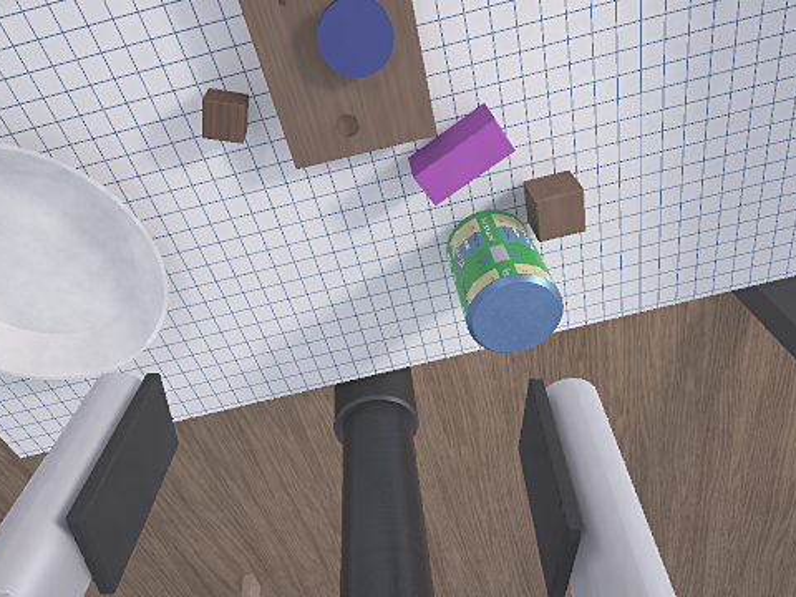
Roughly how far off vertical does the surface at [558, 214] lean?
about 90 degrees
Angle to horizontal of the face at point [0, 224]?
about 0 degrees
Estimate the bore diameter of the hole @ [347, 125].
about 0.017 meters
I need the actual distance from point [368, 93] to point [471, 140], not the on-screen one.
about 0.081 meters
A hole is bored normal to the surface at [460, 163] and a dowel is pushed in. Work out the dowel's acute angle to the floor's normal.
about 0 degrees
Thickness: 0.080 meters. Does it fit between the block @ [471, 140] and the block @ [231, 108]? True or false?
true
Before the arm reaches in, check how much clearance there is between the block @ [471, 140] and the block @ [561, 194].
about 0.046 meters
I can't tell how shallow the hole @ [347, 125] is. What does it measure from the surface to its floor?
about 0.004 meters
